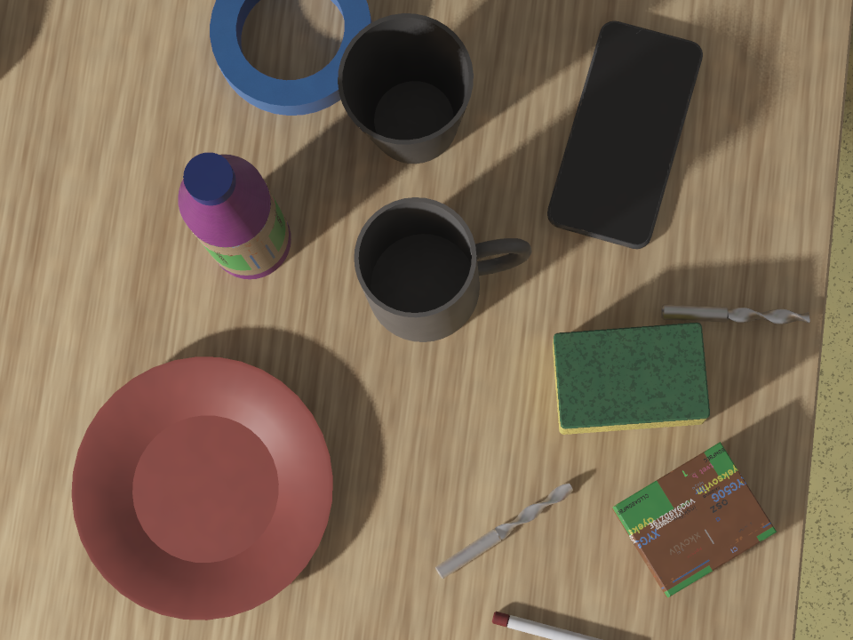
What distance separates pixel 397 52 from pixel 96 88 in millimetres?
224

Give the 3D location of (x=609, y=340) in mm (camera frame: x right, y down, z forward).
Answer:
(121, 14, 1224)

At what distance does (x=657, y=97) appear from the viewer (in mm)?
1283

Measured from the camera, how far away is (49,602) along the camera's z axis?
1254mm

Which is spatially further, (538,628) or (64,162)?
(64,162)

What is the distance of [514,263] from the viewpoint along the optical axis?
123.9cm

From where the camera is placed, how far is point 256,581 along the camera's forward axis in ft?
4.052

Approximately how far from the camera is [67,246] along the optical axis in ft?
4.248

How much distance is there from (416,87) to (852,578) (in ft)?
2.618

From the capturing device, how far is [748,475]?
4.083 ft

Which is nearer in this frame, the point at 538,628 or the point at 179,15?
the point at 538,628

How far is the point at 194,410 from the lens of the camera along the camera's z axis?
1265 mm

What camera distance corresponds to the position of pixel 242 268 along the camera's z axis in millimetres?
1247

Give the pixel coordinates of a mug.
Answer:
[426,268]

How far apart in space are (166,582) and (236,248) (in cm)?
23.5

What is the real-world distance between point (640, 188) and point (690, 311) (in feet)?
0.304

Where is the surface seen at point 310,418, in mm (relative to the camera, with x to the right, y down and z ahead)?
(-78, 66, 1247)
